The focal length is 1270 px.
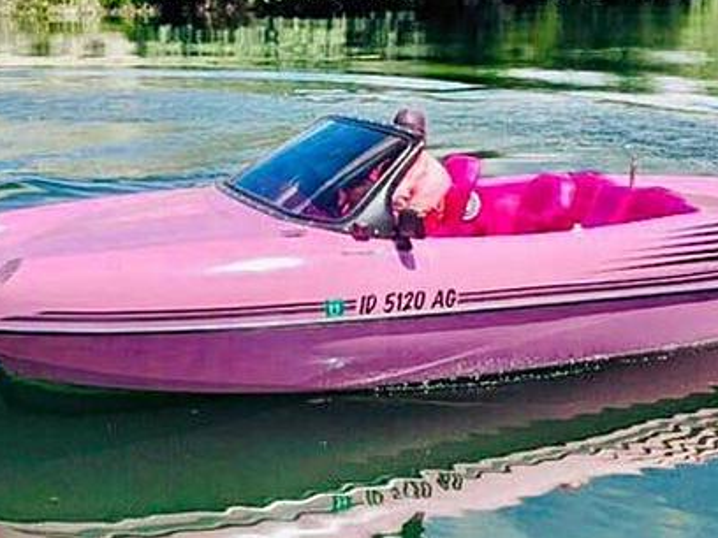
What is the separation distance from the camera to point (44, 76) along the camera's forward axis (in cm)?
2297

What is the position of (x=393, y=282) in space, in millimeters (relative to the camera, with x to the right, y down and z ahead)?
(174, 67, 6488)

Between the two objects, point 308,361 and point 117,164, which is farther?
point 117,164

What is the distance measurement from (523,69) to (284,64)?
15.8 ft

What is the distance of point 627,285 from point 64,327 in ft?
9.96

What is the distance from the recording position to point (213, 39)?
33.8 metres

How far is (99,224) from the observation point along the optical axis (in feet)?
22.5

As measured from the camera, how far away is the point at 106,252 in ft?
20.6

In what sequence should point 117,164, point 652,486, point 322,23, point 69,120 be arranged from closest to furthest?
1. point 652,486
2. point 117,164
3. point 69,120
4. point 322,23

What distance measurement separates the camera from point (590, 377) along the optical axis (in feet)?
23.6

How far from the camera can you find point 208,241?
6.41 metres

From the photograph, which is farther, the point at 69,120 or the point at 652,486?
the point at 69,120

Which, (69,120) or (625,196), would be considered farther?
(69,120)

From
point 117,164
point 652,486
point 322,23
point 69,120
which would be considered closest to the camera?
point 652,486

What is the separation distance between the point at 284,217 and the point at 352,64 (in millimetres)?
19467

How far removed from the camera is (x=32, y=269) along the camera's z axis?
242 inches

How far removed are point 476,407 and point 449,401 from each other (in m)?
0.15

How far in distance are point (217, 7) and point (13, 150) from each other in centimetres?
3203

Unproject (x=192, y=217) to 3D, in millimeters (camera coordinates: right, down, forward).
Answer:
(-913, -285, 6975)

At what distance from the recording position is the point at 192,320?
6207mm

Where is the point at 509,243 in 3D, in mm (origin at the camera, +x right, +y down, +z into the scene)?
(796, -136, 6754)

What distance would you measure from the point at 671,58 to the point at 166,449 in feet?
74.5

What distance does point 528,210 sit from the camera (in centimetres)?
762
